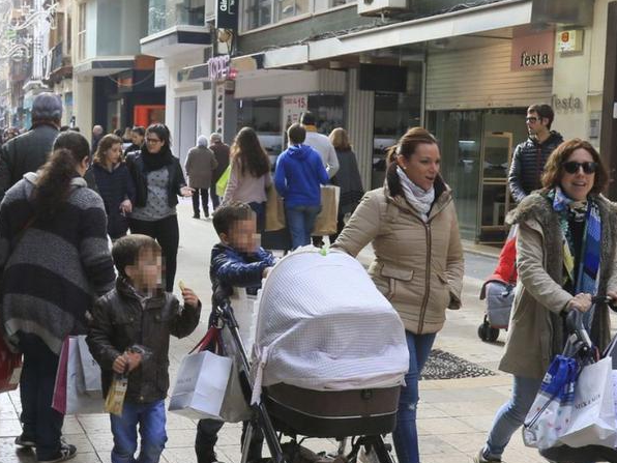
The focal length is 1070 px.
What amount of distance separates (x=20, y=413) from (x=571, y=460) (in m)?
3.36

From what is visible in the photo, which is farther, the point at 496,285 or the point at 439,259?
the point at 496,285

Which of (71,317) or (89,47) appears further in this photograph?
(89,47)

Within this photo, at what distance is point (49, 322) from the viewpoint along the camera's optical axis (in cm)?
501

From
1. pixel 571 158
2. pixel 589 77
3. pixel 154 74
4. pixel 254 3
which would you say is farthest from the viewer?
pixel 154 74

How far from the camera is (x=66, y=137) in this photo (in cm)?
554

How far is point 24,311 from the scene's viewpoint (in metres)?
5.01

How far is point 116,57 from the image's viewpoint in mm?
34469

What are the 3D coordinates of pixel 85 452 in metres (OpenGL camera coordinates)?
(-1.17, -1.15, -5.52)

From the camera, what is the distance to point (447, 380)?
24.7ft

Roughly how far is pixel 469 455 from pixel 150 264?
230 centimetres

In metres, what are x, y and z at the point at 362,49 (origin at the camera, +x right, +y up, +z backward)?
(0.84, 2.83, -16.63)

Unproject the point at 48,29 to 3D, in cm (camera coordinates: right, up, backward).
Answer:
(-1262, 980, -5078)

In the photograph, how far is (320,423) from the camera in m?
3.74

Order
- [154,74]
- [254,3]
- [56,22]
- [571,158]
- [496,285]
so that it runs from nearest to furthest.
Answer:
[571,158] → [496,285] → [254,3] → [154,74] → [56,22]

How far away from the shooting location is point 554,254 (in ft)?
15.5

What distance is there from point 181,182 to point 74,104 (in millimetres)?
33090

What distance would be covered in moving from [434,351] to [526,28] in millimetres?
6488

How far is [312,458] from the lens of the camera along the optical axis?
4.11 meters

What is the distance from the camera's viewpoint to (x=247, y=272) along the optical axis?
4.27 m

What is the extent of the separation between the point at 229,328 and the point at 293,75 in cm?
1758

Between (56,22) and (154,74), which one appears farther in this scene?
(56,22)

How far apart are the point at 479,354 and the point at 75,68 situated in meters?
31.3
